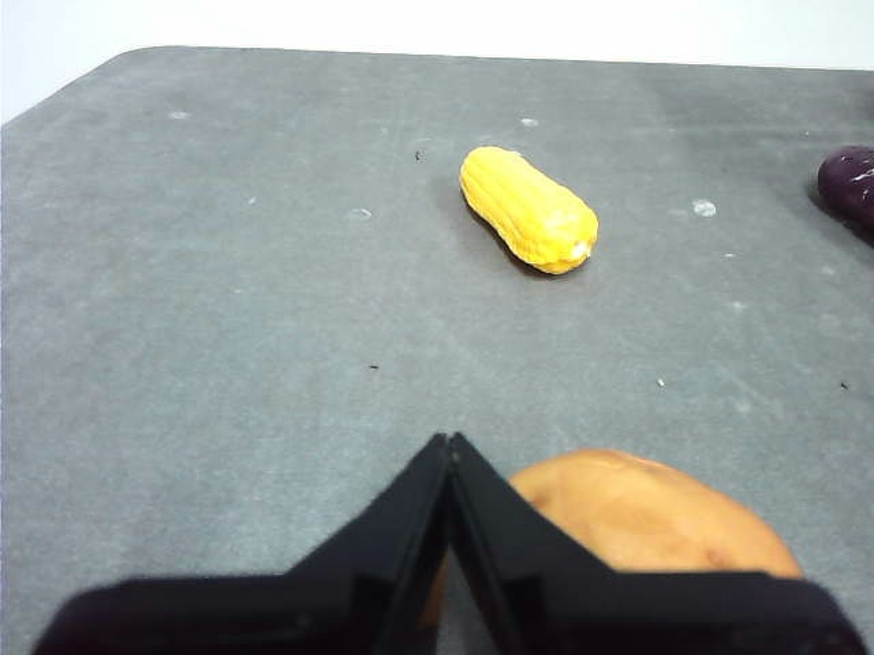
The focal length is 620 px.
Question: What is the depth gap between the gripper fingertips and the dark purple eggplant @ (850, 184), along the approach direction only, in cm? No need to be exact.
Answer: 30 cm or so.

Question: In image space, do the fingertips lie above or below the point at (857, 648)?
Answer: In the image, the fingertips are above the point at (857, 648).

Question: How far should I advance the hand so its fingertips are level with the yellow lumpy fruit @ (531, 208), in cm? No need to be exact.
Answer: The yellow lumpy fruit @ (531, 208): 24 cm.

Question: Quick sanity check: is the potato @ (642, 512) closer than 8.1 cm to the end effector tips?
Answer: yep

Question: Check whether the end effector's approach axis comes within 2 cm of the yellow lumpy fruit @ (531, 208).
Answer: nope

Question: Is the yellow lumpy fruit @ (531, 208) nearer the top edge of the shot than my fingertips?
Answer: Yep.

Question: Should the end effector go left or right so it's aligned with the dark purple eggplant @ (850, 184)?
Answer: Right, judging by the image.

